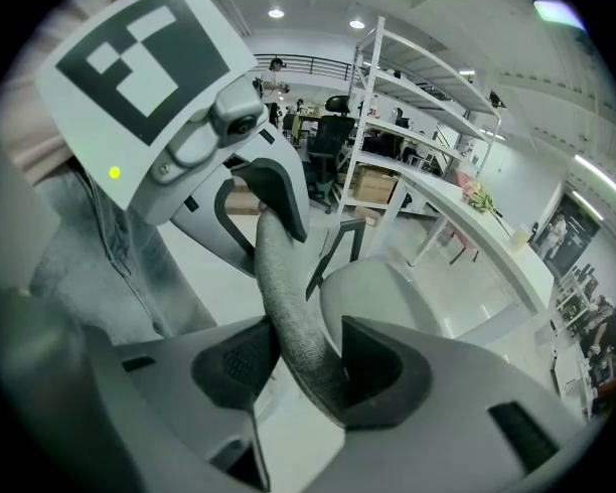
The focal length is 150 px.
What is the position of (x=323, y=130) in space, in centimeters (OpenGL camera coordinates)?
(16.6, 125.0, -138.0)

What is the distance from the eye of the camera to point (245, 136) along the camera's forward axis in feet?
0.28

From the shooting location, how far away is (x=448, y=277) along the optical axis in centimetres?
115.5

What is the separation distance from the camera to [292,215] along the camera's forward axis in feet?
0.47

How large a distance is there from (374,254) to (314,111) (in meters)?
3.50

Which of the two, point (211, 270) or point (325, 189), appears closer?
point (211, 270)

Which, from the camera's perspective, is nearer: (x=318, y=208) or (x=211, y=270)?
(x=211, y=270)

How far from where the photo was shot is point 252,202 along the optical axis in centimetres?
152.4

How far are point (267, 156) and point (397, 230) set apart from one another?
1.83 metres

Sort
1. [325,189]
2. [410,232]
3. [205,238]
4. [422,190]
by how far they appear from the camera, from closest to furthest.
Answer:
[205,238], [422,190], [410,232], [325,189]

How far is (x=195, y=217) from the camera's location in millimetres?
86

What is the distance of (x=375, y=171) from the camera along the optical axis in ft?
4.52

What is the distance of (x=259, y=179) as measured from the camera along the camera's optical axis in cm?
13.8

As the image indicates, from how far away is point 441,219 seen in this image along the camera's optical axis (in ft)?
2.89

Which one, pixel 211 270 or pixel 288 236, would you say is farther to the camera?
pixel 211 270

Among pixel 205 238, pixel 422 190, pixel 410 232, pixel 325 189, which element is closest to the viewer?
pixel 205 238

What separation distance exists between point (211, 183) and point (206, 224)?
28 millimetres

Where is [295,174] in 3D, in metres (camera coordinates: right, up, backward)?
(-0.011, 0.062, -0.123)

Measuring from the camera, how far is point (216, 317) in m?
0.79

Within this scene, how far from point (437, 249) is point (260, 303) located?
6.286ft

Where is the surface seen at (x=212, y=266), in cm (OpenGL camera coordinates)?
(-71.6, -15.1, -103.4)

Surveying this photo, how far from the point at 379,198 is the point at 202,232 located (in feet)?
5.92

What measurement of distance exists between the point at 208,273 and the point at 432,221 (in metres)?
2.84
